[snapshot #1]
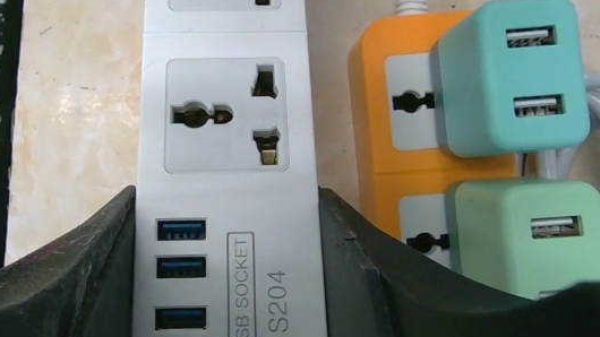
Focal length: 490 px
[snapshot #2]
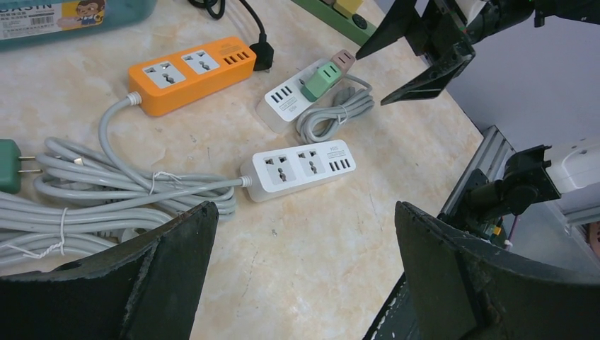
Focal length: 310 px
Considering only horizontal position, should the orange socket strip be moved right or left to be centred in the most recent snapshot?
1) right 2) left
1
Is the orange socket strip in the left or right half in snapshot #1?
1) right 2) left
1
